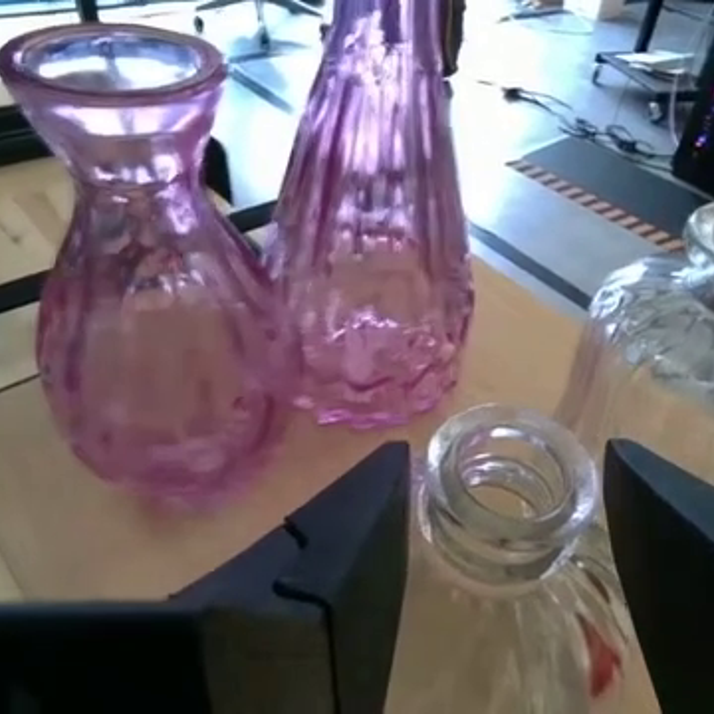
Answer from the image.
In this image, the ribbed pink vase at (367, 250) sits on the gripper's left.
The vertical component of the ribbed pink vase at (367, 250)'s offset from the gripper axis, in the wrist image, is 0.8 inches up.
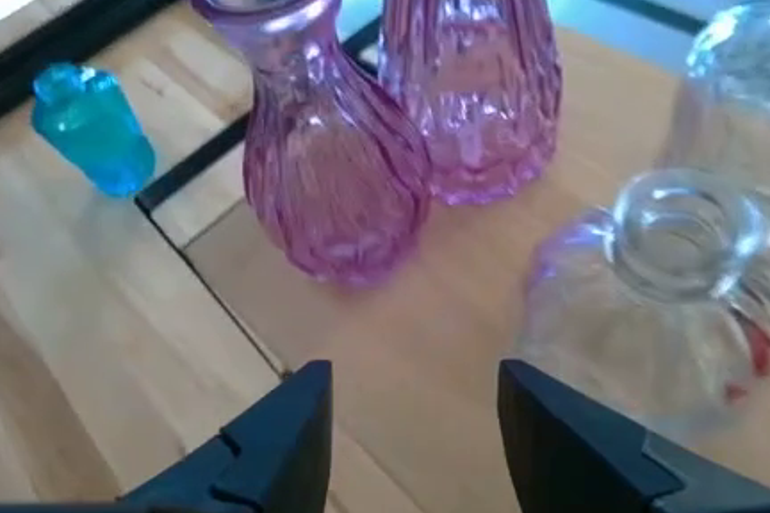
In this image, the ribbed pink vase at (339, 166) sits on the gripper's left.
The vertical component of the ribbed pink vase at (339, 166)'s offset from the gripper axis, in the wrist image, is 1.1 inches up.
